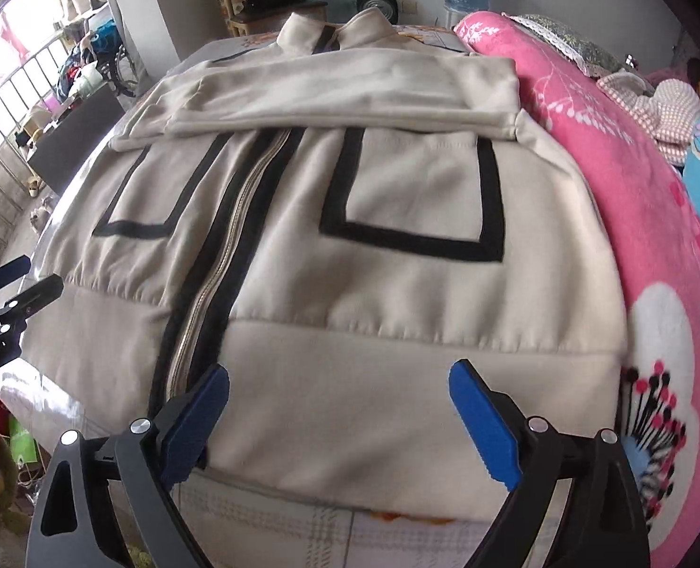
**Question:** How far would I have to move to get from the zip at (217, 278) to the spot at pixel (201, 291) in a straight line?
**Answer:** 12 millimeters

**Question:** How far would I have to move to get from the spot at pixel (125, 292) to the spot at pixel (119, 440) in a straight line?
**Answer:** 139 millimeters

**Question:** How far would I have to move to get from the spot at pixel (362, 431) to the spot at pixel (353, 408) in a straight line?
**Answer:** 11 millimeters

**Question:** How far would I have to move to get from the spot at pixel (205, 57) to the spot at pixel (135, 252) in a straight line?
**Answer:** 457 millimeters

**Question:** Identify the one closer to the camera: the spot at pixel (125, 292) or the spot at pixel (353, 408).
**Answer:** the spot at pixel (353, 408)

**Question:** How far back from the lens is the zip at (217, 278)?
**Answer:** 153 millimeters

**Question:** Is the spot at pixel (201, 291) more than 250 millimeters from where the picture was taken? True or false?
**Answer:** false

